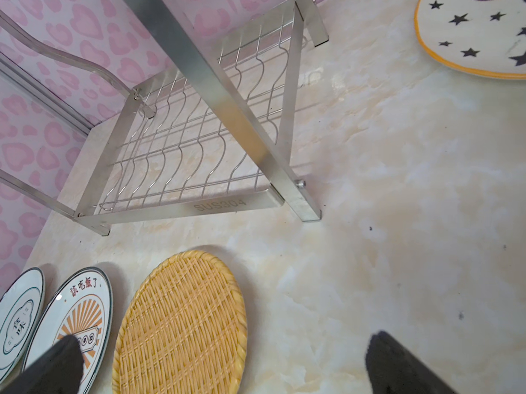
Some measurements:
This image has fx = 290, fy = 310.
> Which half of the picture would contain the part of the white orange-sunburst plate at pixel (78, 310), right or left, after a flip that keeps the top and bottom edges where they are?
Right.
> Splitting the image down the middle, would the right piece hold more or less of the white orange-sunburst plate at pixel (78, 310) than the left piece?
Less.
